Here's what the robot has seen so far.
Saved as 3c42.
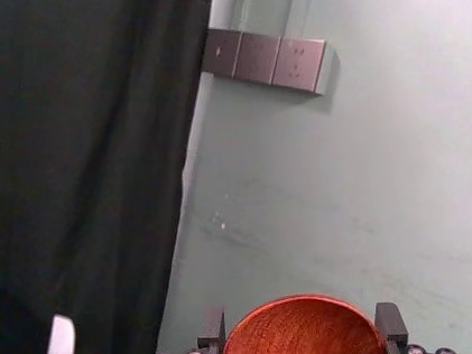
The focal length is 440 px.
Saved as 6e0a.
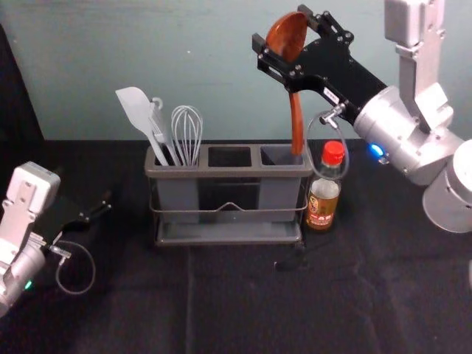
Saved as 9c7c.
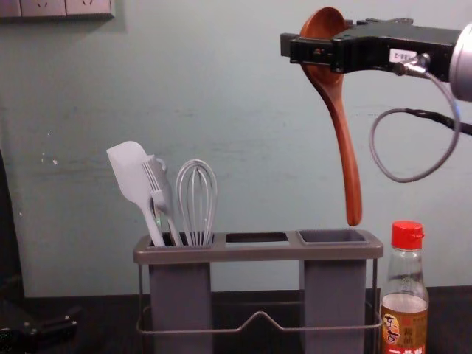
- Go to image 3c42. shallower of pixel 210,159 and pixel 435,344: Pixel 435,344.
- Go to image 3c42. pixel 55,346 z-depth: 30.8cm.
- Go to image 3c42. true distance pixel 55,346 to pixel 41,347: 46.1cm.
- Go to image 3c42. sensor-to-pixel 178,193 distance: 93.0cm.
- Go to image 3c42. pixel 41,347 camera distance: 70.7cm.
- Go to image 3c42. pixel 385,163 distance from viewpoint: 69.4cm.
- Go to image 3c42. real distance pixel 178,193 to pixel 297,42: 39.5cm.
